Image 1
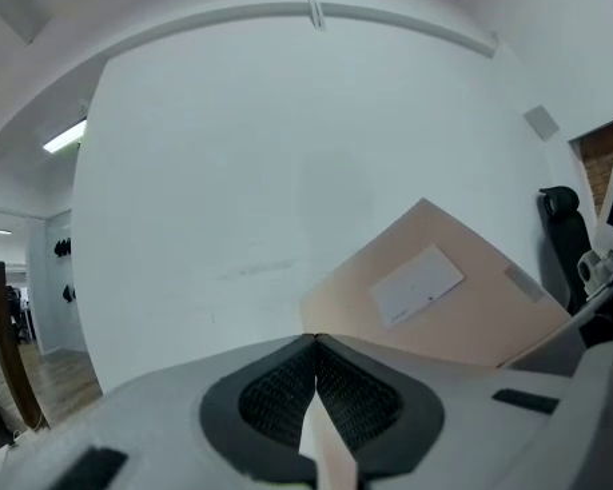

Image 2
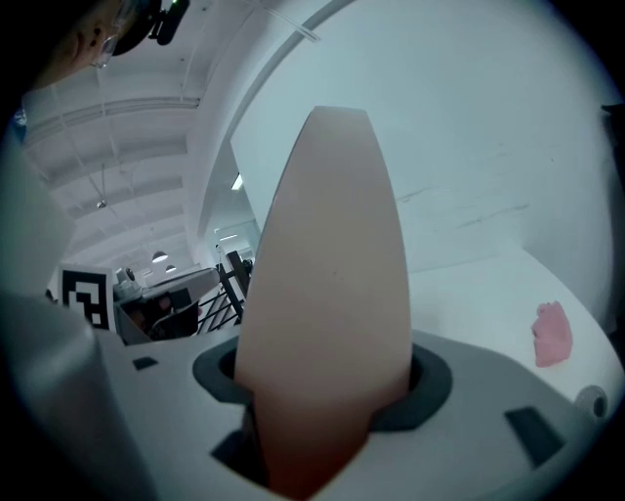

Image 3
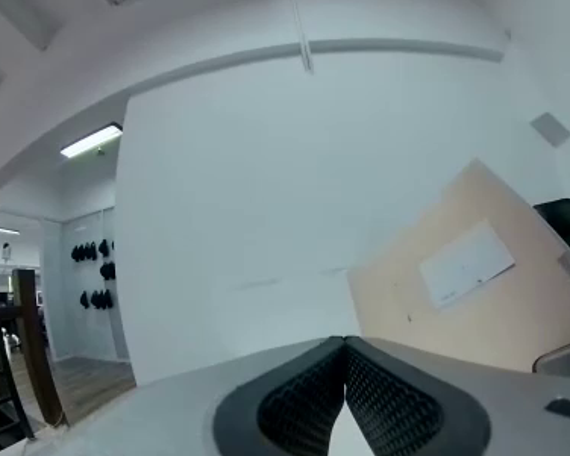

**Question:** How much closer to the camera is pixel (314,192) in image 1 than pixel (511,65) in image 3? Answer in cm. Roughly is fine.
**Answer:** 24 cm.

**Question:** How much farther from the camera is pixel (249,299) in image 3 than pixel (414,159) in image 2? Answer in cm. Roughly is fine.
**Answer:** 49 cm.

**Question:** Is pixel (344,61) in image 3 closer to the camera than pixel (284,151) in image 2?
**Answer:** No.

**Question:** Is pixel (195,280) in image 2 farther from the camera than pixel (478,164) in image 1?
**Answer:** No.

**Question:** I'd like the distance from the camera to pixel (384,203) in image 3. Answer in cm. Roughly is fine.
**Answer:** 85 cm.

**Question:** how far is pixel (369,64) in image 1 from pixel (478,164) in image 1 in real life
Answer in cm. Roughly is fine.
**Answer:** 60 cm.

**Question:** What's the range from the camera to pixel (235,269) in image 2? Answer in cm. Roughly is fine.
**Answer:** 201 cm.

